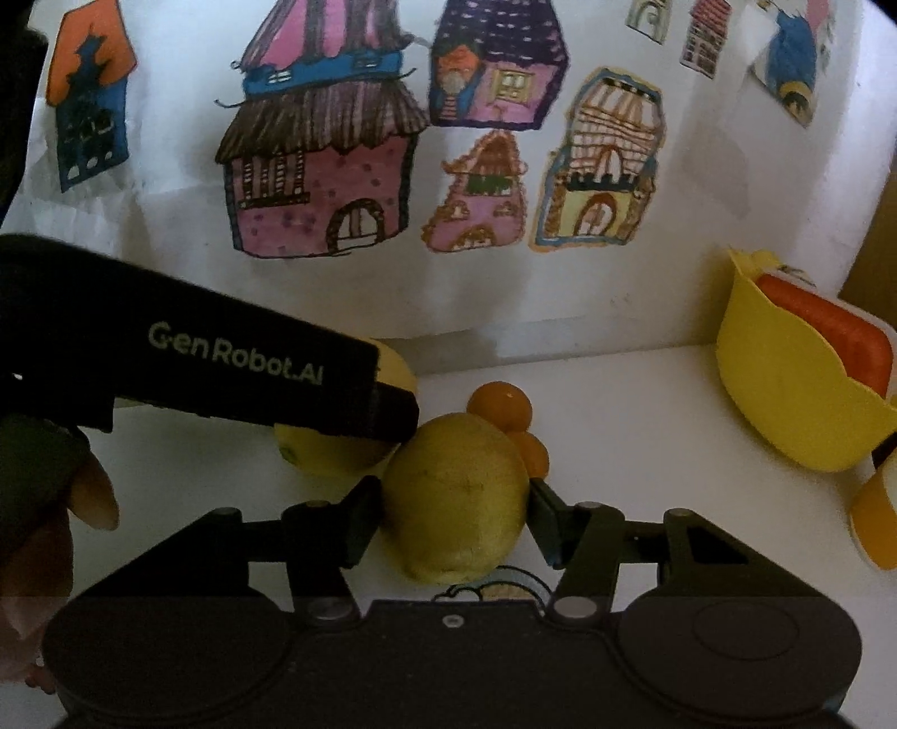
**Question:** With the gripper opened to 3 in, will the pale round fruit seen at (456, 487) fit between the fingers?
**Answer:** Yes

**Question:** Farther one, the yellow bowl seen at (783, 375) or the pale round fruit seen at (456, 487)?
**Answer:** The yellow bowl

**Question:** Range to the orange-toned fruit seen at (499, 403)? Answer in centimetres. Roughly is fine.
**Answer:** About 20 cm

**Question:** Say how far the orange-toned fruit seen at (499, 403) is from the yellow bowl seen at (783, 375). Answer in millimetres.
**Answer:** About 188 mm

